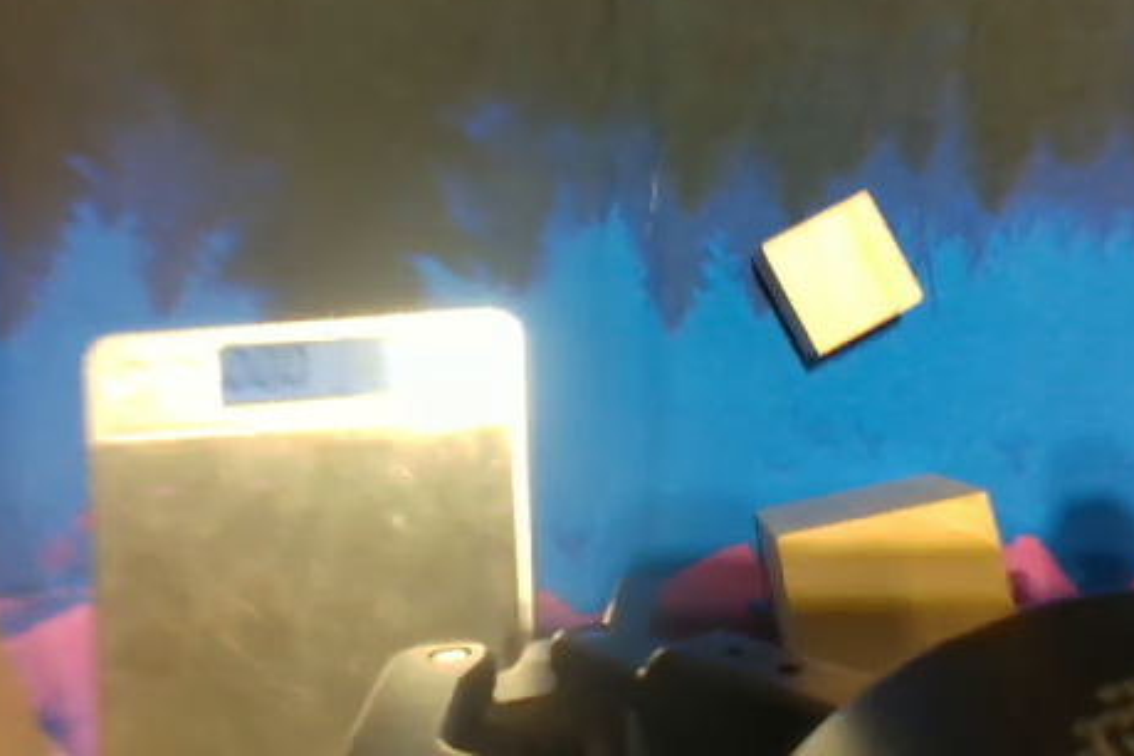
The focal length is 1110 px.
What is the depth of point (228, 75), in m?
0.293
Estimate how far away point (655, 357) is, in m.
0.295
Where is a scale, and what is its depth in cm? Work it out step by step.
Pixel: (307, 450)
Opposite edges: (94, 545), (528, 526)
Size in the image = √((528 - 94)² + (545 - 526)²) = 434 px
Actual size ≈ 10.3 cm
Depth = focal length × actual size / size in the image = 1110 × 10.3 / 434 = 26.3 cm
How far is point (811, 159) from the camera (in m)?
0.301
